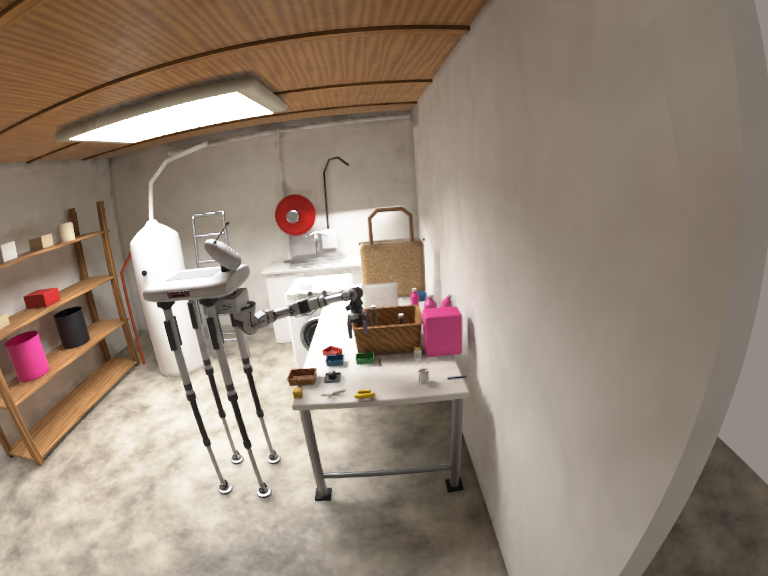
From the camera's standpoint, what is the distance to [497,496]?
5.793 ft

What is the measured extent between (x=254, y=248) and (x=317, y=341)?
246.4 cm

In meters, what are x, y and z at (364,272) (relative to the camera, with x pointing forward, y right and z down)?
(3.284, -0.166, -0.132)

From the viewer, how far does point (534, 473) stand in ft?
4.186

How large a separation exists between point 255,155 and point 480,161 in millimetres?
3375

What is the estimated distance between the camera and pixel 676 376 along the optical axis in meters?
0.557

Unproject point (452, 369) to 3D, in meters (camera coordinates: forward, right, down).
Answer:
(2.130, 0.387, 0.460)

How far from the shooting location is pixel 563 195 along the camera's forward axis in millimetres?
980

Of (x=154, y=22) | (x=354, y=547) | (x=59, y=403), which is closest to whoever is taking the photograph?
(x=154, y=22)

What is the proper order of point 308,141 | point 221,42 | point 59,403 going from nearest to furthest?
point 221,42
point 59,403
point 308,141

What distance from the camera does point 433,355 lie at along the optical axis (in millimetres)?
2286

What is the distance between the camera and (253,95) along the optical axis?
2.267 meters

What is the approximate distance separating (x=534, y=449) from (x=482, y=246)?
3.328 feet

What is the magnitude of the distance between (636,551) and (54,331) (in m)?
4.862

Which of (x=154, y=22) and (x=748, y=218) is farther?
(x=154, y=22)

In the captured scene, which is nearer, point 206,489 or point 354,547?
point 354,547

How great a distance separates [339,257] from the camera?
4.209 meters

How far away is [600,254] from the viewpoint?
0.822 meters

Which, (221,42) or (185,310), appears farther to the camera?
(185,310)

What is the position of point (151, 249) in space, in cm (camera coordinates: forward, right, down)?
(329.2, -226.3, -37.5)

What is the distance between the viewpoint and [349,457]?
2.519 meters

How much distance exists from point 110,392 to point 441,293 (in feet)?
11.823

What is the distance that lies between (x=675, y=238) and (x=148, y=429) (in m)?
3.651
